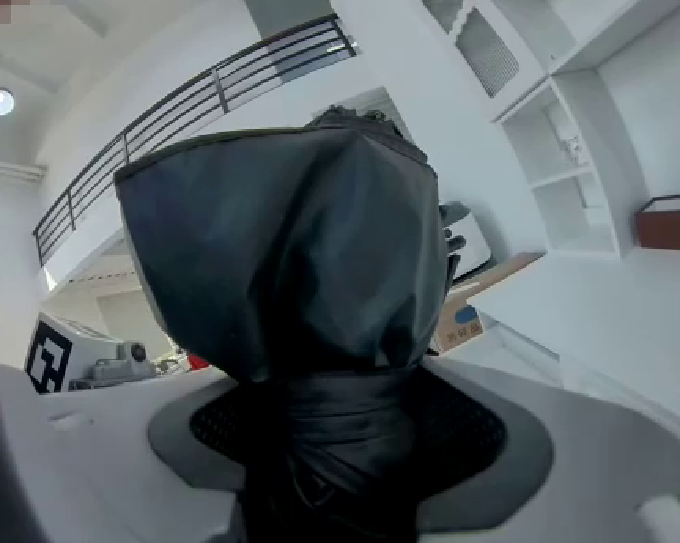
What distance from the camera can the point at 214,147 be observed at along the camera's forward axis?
5.9 cm

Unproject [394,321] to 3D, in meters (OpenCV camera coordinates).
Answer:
(0.018, 0.018, 0.080)

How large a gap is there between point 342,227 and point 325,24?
332.5 centimetres

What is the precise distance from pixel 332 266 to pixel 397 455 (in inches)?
3.22

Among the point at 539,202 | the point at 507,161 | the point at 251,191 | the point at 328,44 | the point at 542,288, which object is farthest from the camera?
the point at 328,44

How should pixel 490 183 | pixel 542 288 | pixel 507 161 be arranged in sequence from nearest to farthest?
1. pixel 542 288
2. pixel 507 161
3. pixel 490 183

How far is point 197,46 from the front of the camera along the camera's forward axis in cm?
195.5

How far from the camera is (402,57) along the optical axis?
4.133 ft

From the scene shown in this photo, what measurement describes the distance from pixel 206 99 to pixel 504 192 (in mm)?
3016

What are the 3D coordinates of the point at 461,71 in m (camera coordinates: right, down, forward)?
(0.421, -0.688, 0.596)

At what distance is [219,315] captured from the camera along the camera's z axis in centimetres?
7.0

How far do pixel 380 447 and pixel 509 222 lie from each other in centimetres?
146.0

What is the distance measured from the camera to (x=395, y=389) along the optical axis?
8.7 centimetres

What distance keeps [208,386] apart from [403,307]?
0.076m

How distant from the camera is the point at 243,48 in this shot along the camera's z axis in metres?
1.975

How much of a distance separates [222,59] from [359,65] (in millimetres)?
1667

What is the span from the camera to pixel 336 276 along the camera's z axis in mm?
74

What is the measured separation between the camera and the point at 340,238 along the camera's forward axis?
0.073m

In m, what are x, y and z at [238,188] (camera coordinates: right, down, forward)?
(-0.030, -0.024, 0.063)

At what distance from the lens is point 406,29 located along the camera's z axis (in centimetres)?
100.1

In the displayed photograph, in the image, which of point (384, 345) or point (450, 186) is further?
point (450, 186)

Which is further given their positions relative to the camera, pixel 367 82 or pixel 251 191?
pixel 367 82

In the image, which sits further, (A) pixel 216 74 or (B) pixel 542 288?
(A) pixel 216 74
